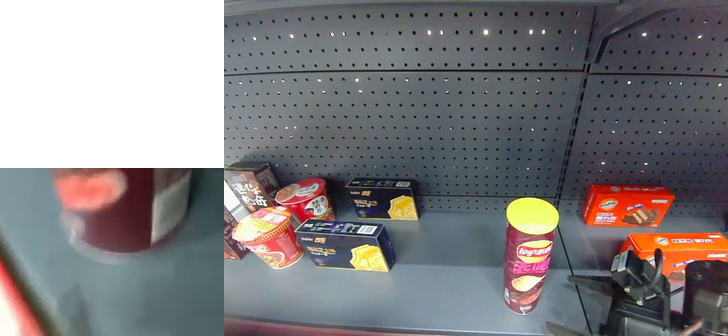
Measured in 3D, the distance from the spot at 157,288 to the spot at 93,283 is 33 millimeters.
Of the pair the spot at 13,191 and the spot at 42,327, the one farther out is the spot at 13,191.
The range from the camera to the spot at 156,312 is 181 millimeters.
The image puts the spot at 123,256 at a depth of 199 millimeters.
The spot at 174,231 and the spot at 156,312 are 49 millimeters apart.
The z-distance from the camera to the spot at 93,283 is 192 millimeters.
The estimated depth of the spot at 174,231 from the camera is 204 millimeters.
